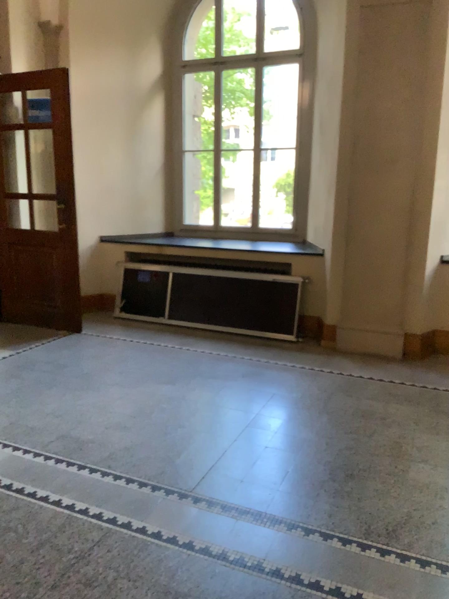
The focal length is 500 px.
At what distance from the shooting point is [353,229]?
182 inches

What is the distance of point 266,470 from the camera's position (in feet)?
8.98

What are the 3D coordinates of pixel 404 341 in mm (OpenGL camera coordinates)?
(1690, -454, -4672)

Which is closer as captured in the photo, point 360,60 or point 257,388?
point 257,388

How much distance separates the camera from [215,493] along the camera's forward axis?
2.53 metres

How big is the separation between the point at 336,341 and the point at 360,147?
1817 mm

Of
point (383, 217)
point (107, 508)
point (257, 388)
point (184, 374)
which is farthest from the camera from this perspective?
point (383, 217)

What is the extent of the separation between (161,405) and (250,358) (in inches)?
49.0

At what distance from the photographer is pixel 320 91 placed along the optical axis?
4820 mm

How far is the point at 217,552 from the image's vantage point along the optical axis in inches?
83.3

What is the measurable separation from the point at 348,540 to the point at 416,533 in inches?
12.8

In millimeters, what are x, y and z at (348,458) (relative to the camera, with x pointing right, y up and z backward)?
(716, -950, -2871)

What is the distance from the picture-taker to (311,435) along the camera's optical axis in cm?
314

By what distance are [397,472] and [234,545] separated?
1.07 metres

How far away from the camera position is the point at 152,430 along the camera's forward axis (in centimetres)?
317

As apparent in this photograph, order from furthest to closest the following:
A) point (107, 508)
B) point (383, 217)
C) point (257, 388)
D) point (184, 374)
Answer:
point (383, 217)
point (184, 374)
point (257, 388)
point (107, 508)

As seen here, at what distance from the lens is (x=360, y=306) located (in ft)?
15.4

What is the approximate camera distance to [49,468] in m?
2.72

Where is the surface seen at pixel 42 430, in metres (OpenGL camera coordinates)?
(-1.14, -0.86, -3.14)

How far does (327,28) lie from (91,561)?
4628 millimetres

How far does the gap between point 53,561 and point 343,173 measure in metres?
3.85

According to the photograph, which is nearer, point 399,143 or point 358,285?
point 399,143
